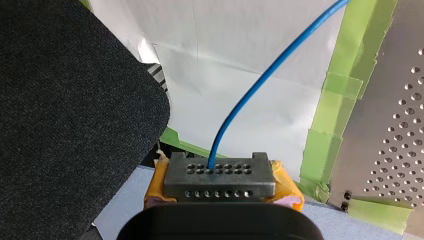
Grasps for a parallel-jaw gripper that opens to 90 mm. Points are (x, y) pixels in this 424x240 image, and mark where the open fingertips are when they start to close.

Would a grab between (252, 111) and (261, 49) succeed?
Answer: No

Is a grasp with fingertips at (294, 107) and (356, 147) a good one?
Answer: No

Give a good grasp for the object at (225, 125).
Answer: [[238, 68], [275, 99]]

